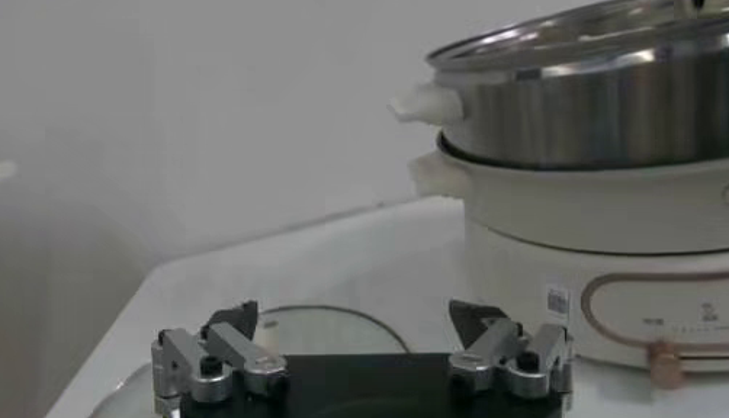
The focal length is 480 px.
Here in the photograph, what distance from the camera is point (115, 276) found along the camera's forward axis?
723mm

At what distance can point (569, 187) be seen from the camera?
11.50 inches

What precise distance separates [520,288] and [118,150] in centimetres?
57.6

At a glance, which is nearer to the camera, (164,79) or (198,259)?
(164,79)

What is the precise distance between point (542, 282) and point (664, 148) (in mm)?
116

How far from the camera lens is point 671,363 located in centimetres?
29.3

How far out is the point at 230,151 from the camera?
0.673 m

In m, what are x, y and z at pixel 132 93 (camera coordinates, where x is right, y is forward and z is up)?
(-0.323, 0.636, 0.160)

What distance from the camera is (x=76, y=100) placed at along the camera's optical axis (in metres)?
0.633

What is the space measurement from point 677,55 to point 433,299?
0.291 meters

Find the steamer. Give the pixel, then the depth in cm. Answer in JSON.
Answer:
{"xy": [617, 115], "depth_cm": 26.0}

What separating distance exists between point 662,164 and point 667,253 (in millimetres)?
56

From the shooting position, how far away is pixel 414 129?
682 mm

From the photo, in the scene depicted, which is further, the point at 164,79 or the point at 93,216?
the point at 93,216

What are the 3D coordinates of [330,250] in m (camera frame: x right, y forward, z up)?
(-0.046, 0.617, -0.053)

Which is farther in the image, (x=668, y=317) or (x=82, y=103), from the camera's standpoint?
(x=82, y=103)

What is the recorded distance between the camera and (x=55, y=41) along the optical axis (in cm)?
60.5

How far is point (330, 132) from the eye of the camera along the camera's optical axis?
0.675 metres
